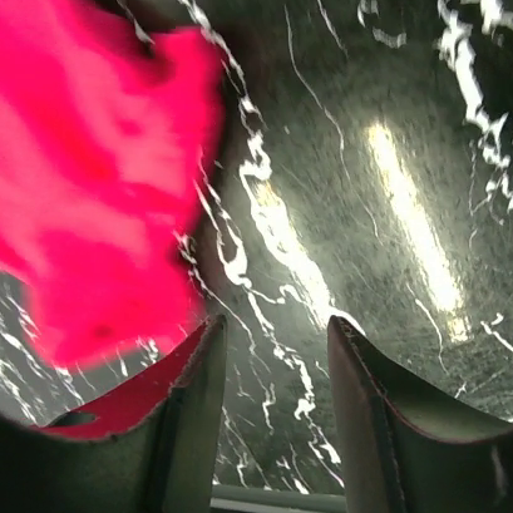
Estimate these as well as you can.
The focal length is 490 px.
**how far from the magenta cloth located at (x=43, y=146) are the gripper tips right now
In m, please.**
0.189 meters

